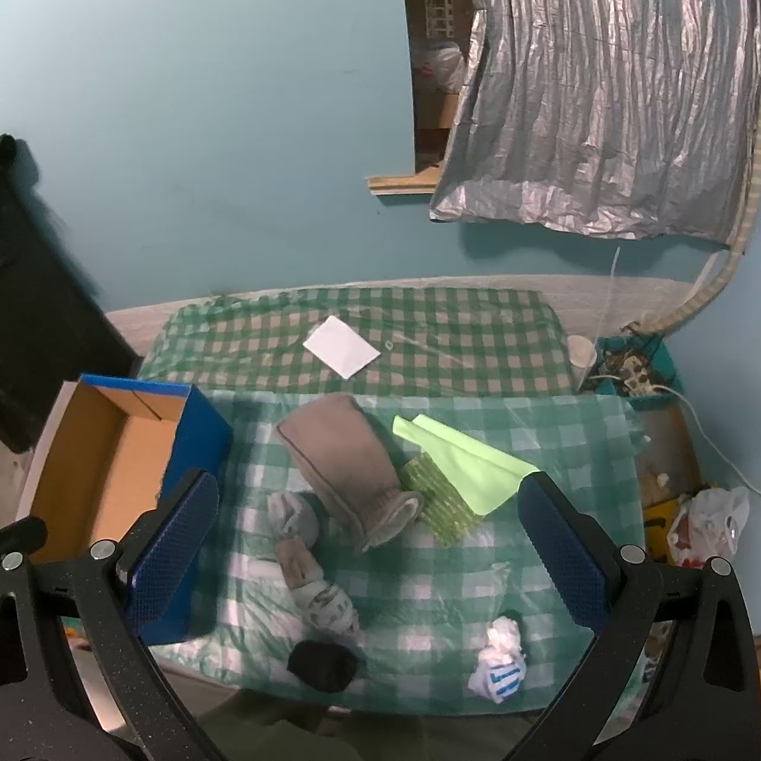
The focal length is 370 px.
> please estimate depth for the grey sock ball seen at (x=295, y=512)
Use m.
0.366 metres
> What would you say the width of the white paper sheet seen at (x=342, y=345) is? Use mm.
116 millimetres
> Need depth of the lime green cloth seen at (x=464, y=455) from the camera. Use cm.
41.2 centimetres
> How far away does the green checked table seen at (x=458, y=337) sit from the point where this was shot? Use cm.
92.9 centimetres
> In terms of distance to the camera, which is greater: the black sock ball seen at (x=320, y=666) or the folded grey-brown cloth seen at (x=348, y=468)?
the folded grey-brown cloth
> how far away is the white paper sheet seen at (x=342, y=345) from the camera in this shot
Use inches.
36.6 inches
